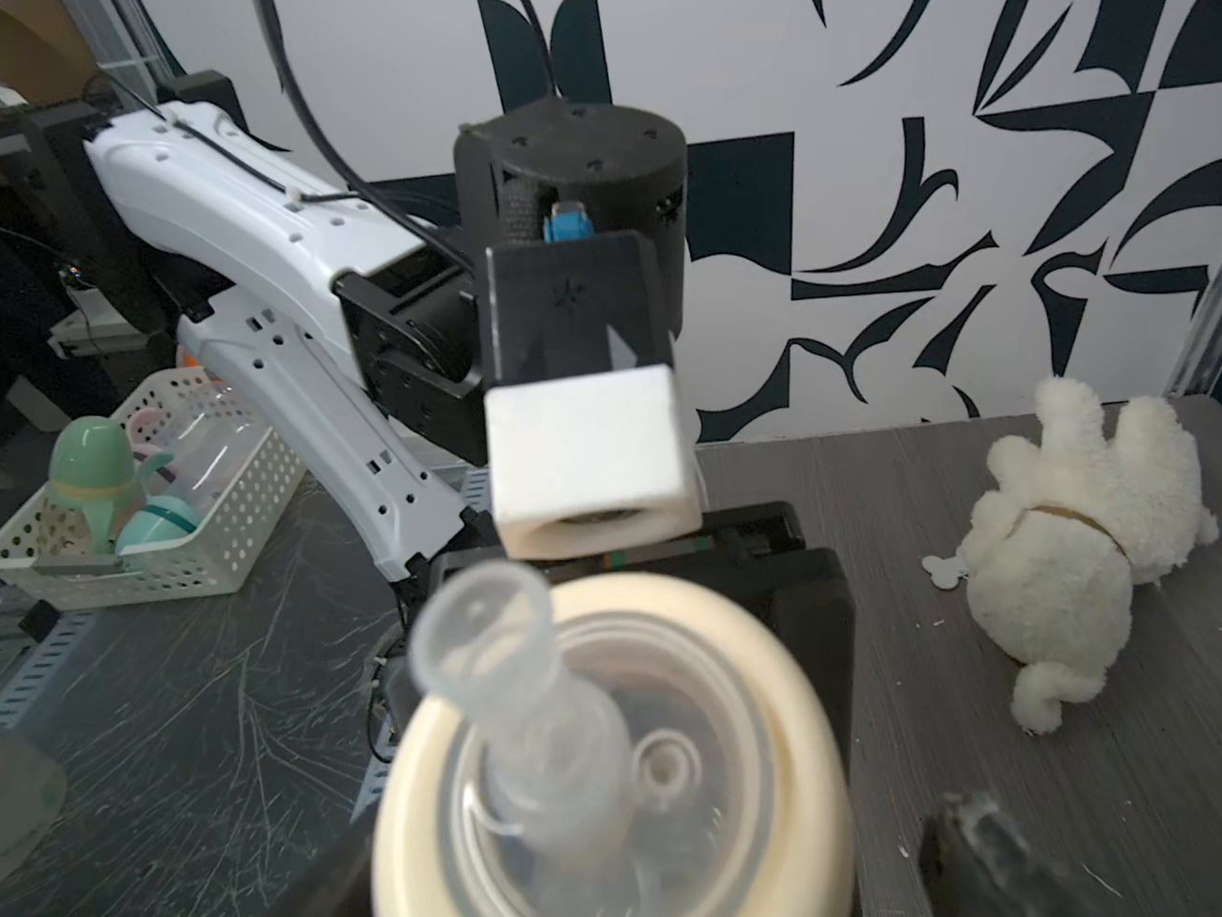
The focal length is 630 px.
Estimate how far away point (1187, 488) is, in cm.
49.6
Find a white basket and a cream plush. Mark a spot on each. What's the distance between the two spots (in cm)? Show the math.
White basket: pixel (197, 564), depth: about 59.4 cm
Cream plush: pixel (1050, 573), depth: about 44.0 cm
Gap across the image: about 71.6 cm
Depth gap = 59.4 - 44.0 = 15.4 cm
Distance = sqrt(gap across the image^2 + depth gap^2) = sqrt(71.6^2 + 15.4^2) = 73.2 cm
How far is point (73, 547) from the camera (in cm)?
60.3
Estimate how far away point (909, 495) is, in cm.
64.0
